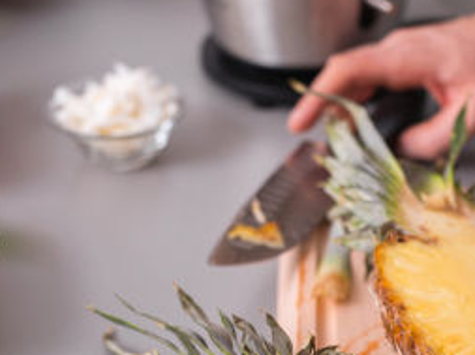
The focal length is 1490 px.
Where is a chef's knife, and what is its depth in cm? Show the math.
Position in the image: (301, 190)
Endpoints: (211, 263), (421, 91)
Size in pixels = sqrt((421 - 211)^2 + (263 - 91)^2) = 271 px
True size: about 14.0 cm
Depth = focal length * true size / size in pixels = 1490 * 14.0 / 271 = 77.0 cm
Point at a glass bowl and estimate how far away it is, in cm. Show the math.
Position in the image: (121, 143)
Endpoints: (49, 123), (168, 141)
Size in pixels = sqrt((168 - 49)^2 + (141 - 123)^2) = 120 px
True size: about 6.6 cm
Depth = focal length * true size / size in pixels = 1490 * 6.6 / 120 = 82.0 cm
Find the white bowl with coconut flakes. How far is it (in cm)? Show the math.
Position in the image: (119, 117)
Endpoints: (47, 113), (181, 117)
Size in pixels = sqrt((181 - 47)^2 + (117 - 113)^2) = 134 px
True size: about 7.4 cm
Depth = focal length * true size / size in pixels = 1490 * 7.4 / 134 = 82.3 cm
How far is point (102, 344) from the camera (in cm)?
71.6
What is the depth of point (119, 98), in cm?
82.1
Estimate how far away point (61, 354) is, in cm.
71.0
